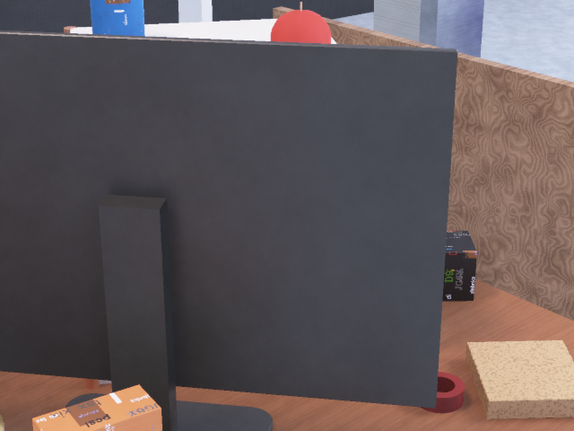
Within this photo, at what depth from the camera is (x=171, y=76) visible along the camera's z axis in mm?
962

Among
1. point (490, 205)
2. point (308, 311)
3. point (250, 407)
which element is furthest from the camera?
point (490, 205)

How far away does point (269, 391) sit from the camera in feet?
3.522

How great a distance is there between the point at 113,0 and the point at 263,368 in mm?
488

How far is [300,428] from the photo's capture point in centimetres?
116.9

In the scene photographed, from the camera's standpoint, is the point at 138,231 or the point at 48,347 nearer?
the point at 138,231

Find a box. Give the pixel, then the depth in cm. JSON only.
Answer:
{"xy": [523, 378], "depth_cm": 121.3}

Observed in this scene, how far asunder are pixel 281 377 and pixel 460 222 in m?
0.788

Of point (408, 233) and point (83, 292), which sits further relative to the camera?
point (83, 292)

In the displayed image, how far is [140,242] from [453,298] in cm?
54.4

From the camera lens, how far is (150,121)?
982 millimetres

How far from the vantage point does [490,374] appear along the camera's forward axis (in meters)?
1.220

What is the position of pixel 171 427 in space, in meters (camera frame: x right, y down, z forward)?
(-0.110, 0.202, 1.080)

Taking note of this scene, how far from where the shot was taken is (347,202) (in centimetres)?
98.3

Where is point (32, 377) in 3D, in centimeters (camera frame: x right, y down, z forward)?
(-28.2, 17.9, 126.0)

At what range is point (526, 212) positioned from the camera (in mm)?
1684

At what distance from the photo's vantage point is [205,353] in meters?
1.067

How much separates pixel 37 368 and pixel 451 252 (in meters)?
0.541
